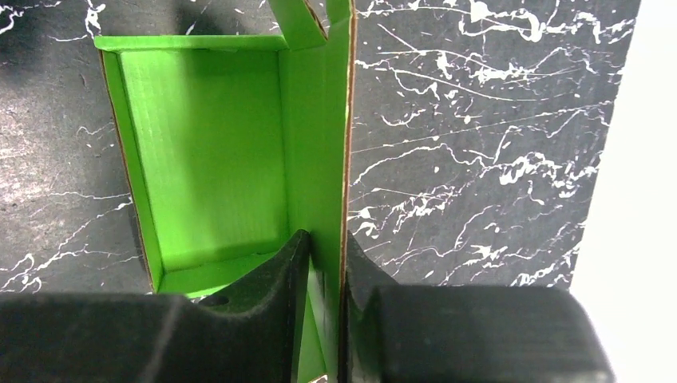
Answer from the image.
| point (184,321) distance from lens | 34 millimetres |
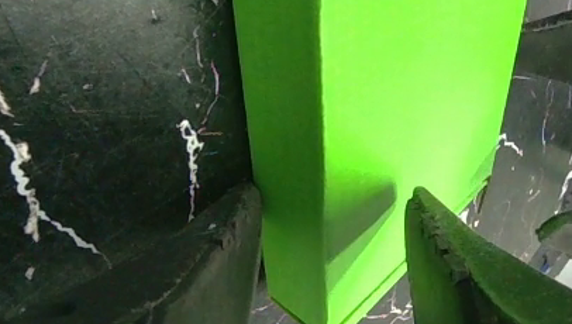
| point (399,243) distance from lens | 167 millimetres |
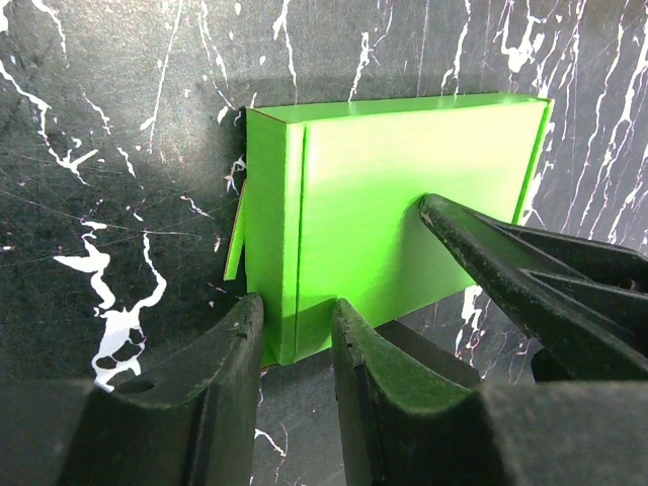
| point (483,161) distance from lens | 168 millimetres |
